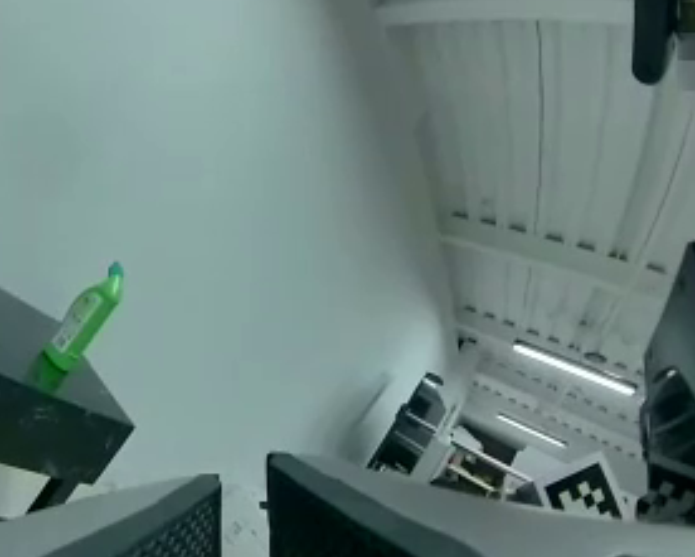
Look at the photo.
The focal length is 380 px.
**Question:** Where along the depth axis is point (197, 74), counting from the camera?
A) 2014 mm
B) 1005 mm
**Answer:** B) 1005 mm

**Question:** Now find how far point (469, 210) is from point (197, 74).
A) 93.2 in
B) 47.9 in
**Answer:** A) 93.2 in

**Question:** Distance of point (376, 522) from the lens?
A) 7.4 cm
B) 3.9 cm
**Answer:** A) 7.4 cm

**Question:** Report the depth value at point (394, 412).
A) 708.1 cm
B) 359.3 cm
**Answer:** B) 359.3 cm

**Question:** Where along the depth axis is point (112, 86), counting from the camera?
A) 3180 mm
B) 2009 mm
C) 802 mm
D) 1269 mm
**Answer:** C) 802 mm

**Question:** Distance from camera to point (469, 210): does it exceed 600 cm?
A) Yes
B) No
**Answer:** B) No

